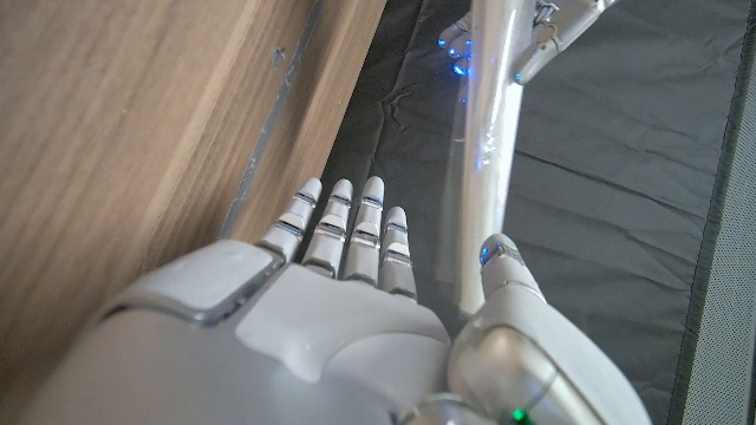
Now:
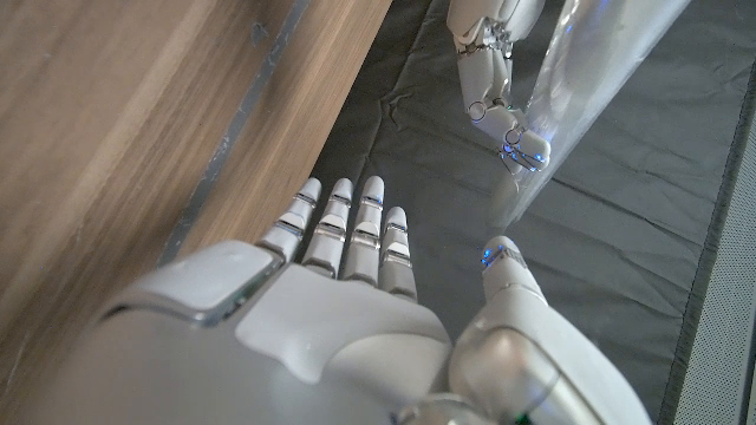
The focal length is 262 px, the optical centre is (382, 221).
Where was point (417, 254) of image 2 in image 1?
[429, 250]
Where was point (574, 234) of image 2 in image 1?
[580, 217]
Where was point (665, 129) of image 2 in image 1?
[662, 106]
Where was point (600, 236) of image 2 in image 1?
[605, 217]
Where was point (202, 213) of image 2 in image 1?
[234, 231]
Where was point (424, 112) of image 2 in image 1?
[425, 111]
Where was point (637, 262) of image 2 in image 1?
[642, 240]
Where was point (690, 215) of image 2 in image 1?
[692, 189]
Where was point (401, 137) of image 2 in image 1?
[404, 137]
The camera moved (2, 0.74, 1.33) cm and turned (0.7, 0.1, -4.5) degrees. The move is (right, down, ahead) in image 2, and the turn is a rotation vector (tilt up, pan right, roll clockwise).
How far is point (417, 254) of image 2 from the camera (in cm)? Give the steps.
Match in image 1: (429, 250)
Lens distortion: small
With the camera's turn undone = (429, 250) rotated by (-0.7, -0.1, 4.5) degrees = (426, 257)
Disparity in x = 426 - 417 = 9 px, too small to triangulate
Estimated depth: about 51.2 cm
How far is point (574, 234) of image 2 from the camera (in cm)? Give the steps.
Match in image 1: (580, 217)
Lens distortion: small
With the camera's turn undone = (580, 217) rotated by (-0.7, -0.1, 4.5) degrees = (579, 236)
Disparity in x = 579 - 574 = 5 px, too small to triangulate
Estimated depth: about 54.9 cm
